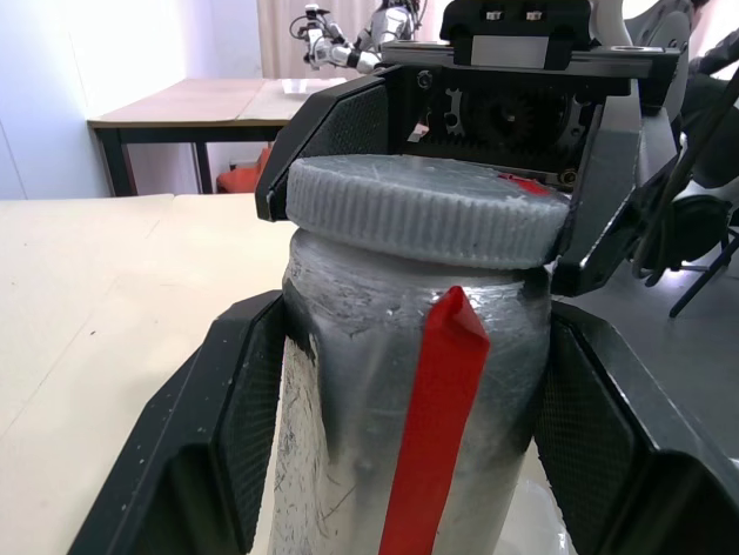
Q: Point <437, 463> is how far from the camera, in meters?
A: 0.075 m
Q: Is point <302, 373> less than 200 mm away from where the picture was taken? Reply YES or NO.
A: YES
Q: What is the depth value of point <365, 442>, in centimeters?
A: 7.7 cm
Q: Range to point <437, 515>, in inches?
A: 3.1 in
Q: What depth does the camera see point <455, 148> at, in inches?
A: 6.0 in
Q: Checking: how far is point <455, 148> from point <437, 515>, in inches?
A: 4.5 in
